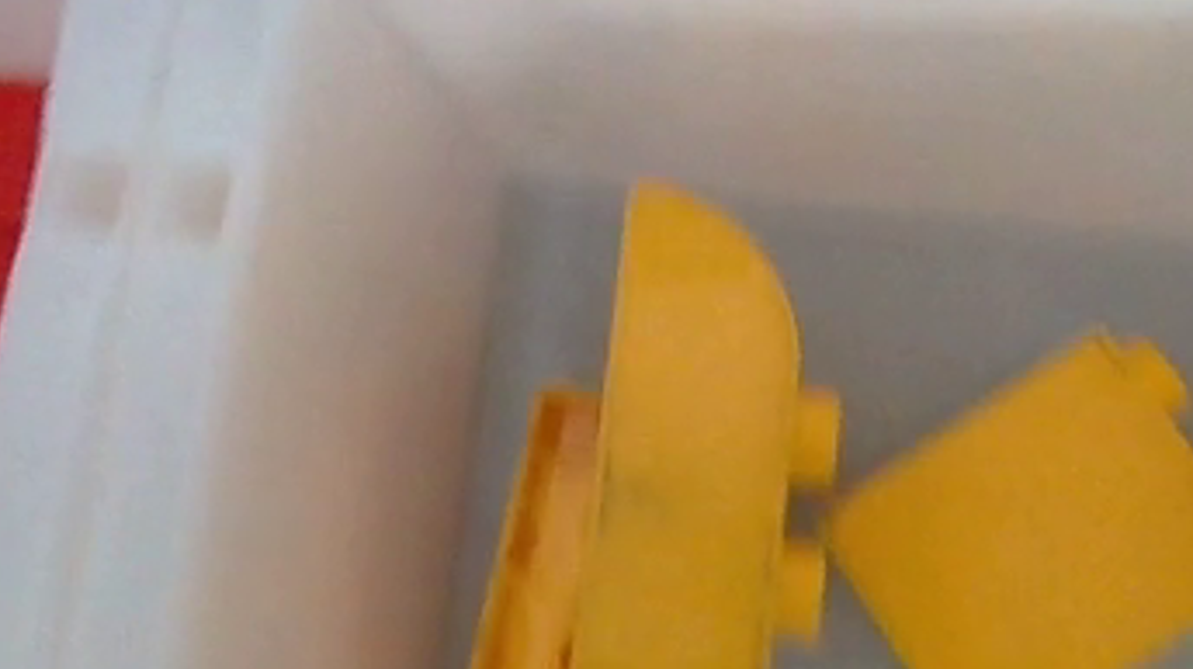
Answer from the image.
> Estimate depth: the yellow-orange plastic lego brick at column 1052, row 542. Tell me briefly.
The depth is 144 millimetres.
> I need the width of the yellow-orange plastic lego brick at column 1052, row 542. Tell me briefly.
38 millimetres or so.
